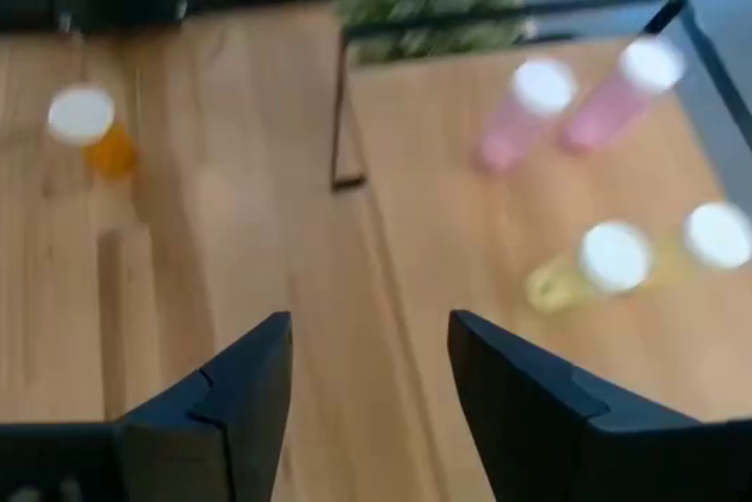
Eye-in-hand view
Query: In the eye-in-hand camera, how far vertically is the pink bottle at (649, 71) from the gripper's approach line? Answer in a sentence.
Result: Go 6.1 cm up.
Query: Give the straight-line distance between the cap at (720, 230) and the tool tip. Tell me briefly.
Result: About 15.9 cm.
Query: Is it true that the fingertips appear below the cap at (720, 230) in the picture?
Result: Yes.
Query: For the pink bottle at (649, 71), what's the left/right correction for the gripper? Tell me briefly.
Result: About 13.0 cm right.
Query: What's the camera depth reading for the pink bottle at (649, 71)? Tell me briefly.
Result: About 20.0 cm.
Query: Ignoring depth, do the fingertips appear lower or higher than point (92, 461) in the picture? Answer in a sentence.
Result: The fingertips are higher in the picture.
